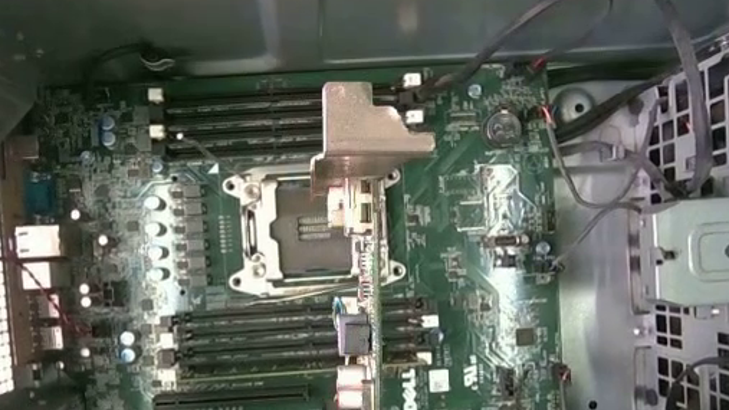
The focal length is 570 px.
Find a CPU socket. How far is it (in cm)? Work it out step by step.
Location: (295, 255)
Opposite edges: (288, 164), (296, 293)
Span in the image = √((296 − 288)² + (293 − 164)²) = 129 px
Real span ≈ 7.5 cm
Distance from the camera = focal length × real span / span in the image = 570 × 7.5 / 129 = 33.1 cm
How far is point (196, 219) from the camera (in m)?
0.327
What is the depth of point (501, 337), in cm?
33.6
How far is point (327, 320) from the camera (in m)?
0.332
